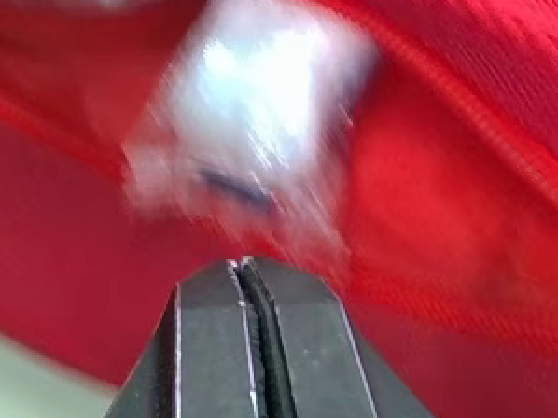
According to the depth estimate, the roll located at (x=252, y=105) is 11.5 centimetres from the camera.
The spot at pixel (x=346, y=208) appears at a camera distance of 12.0 centimetres.
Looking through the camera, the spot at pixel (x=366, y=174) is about 12.1 centimetres away.
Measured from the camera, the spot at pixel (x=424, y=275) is 11.8 centimetres away.
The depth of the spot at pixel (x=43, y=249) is 11.8 centimetres.
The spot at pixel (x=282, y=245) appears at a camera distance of 11.6 centimetres.
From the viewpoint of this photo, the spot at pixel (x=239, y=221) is 11.7 centimetres away.
